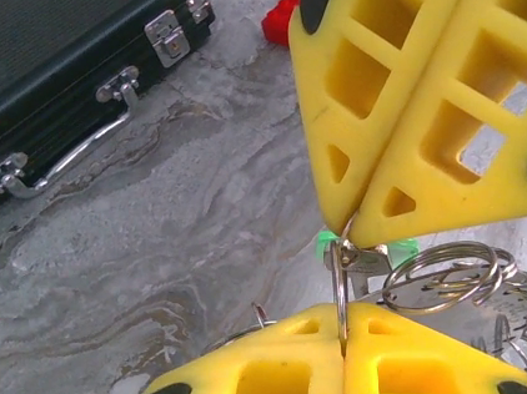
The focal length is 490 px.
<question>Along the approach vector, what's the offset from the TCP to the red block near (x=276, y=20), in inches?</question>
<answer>around 13.1 in</answer>
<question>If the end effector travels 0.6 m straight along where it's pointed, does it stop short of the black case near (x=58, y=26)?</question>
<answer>no</answer>
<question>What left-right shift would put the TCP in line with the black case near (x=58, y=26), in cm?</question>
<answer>left by 20.0 cm</answer>
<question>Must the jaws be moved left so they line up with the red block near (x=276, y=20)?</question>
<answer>yes</answer>
